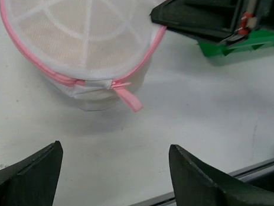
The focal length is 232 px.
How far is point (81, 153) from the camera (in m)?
0.312
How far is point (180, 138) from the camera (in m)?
0.395
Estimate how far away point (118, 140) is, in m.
0.343
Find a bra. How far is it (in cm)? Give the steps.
Location: (113, 42)
Edges: (15, 44), (158, 44)
Apparent span = 158 - 15 = 143 px
Physical span ~ 13.5 cm
Distance = focal length * physical span / apparent span = 232 * 13.5 / 143 = 21.9 cm
